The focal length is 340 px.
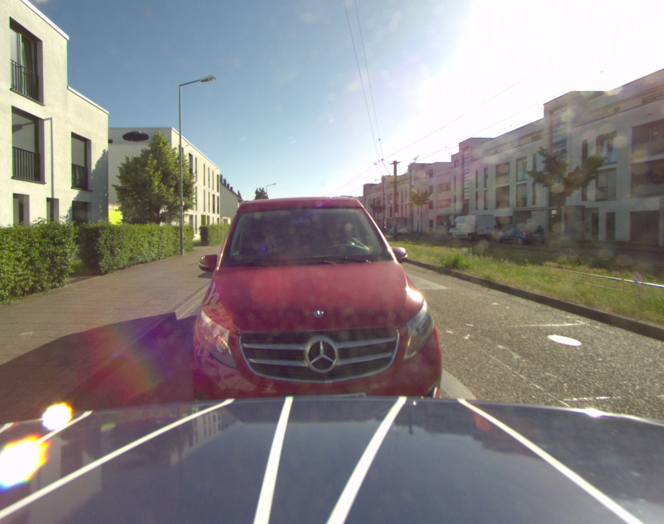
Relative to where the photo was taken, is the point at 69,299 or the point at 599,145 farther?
the point at 599,145

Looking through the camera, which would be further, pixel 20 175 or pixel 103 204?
pixel 103 204

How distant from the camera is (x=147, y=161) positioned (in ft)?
51.0

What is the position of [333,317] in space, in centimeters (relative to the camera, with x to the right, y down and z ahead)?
(-2, 37, 236)

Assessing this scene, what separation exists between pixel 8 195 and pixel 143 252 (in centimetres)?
440

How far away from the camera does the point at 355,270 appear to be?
3.16m

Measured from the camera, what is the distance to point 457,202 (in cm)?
5119

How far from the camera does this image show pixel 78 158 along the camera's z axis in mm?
12811

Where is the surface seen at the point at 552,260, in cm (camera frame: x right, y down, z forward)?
(900, -14, 1543)

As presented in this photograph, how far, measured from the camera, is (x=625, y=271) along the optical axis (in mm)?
12376

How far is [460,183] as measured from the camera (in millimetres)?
49920

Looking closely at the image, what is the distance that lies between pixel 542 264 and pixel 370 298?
13.3m

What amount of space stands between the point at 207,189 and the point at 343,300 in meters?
36.8

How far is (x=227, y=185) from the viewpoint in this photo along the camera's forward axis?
6759 centimetres

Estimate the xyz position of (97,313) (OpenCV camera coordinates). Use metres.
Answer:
(-4.31, 0.95, 5.70)

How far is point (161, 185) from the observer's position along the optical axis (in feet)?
52.1

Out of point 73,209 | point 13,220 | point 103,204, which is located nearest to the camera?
point 13,220

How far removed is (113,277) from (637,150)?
34.3 metres

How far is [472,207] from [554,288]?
4170 cm

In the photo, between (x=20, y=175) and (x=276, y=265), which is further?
(x=20, y=175)

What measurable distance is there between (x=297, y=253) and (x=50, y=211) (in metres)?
11.6

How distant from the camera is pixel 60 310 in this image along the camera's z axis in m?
5.79

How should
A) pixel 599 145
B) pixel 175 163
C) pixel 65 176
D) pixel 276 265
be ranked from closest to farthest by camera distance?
pixel 276 265, pixel 65 176, pixel 175 163, pixel 599 145
